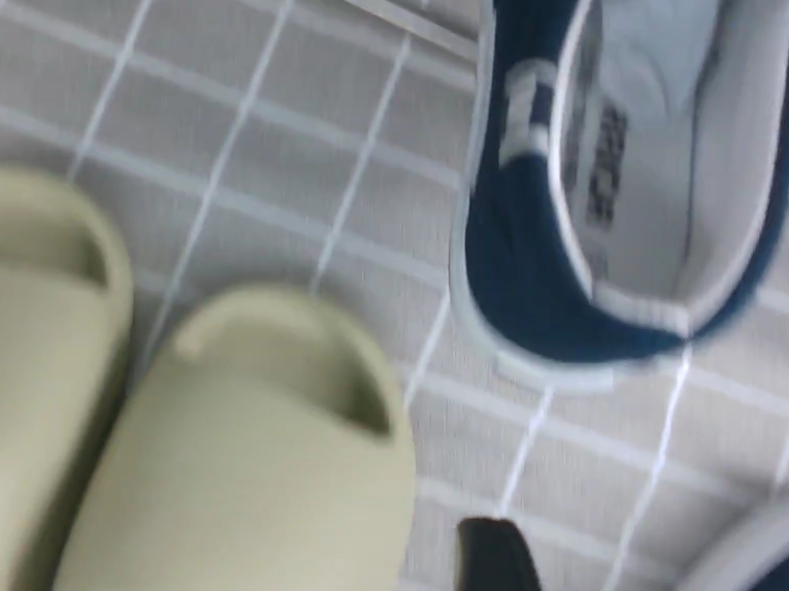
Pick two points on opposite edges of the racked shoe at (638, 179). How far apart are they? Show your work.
Actual size ≈ 7.5 cm
Opposite edges: (471, 159), (788, 198)
Apparent size = √((788 - 471)² + (198 - 159)²) = 319 px
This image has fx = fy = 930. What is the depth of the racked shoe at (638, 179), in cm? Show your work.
Distance from the camera = focal length · actual size / apparent size = 930 · 7.5 / 319 = 21.9 cm
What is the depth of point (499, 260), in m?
0.234
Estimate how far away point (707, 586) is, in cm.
34.7
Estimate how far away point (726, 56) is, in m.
0.239
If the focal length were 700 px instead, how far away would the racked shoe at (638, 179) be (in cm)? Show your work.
Distance from the camera = focal length · actual size / apparent size = 700 · 7.5 / 319 = 16.5 cm
